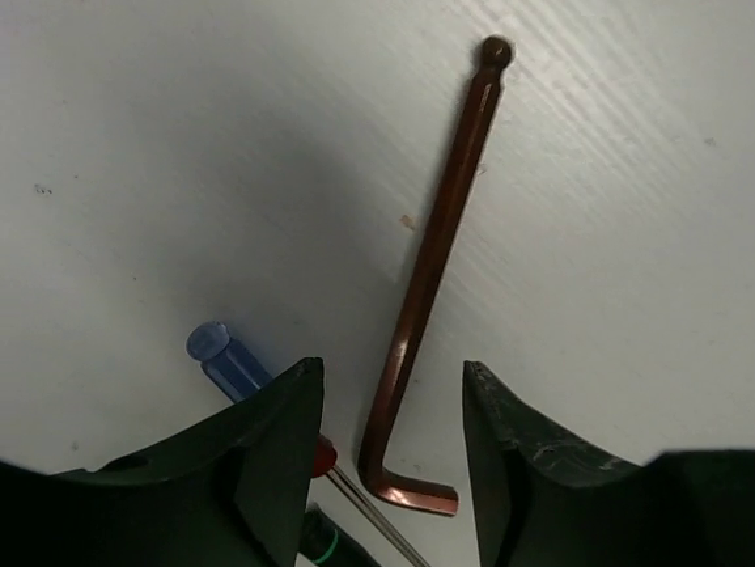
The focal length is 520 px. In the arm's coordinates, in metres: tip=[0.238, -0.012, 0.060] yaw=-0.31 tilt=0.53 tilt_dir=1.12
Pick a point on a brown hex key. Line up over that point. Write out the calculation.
Brown hex key: at (438, 242)
Spot straight below the gripper: (385, 318)
Offset right in the picture ≈ 0.018 m
Offset up in the picture ≈ 0.029 m
Picture right, in the arm's axes = (cos(yaw), sin(yaw)) = (cos(-0.31), sin(-0.31)) = (0.952, -0.305)
Picture up, in the arm's axes = (-sin(yaw), cos(yaw)) = (0.305, 0.952)
Move = offset right · picture right + offset up · picture up = 0.018 · (0.952, -0.305) + 0.029 · (0.305, 0.952) = (0.026, 0.022) m
New position = tip + move = (0.238, -0.012) + (0.026, 0.022) = (0.264, 0.010) m
Distance to move = √(0.026² + 0.022²) = 0.034 m
Lined up before moving (within 0.02 m)? 0.034 ≥ 0.02, so no
